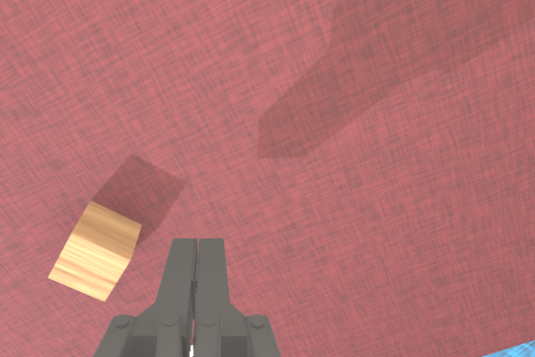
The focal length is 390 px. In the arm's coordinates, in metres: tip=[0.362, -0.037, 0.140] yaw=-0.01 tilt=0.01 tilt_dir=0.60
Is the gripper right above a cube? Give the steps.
Cube: pixel (97, 251)
Going straight down, the gripper lands at: (202, 205)
Gap right in the picture ≈ -0.048 m
Gap up in the picture ≈ -0.006 m
Picture right, in the arm's axes = (cos(yaw), sin(yaw)) = (cos(-0.01), sin(-0.01)) = (1.000, -0.010)
Picture up, in the arm's axes = (-sin(yaw), cos(yaw)) = (0.010, 1.000)
Move = gap right × picture right + gap up × picture up = -0.048 × (1.000, -0.010) + (-0.006) × (0.010, 1.000) = (-0.048, -0.006) m
Goal = tip + move = (0.362, -0.037) + (-0.048, -0.006) = (0.314, -0.043) m
Length of the move = √((-0.048)² + (-0.006)²) = 0.048 m
Lined up (within 0.02 m)? 0.048 ≥ 0.02, so no
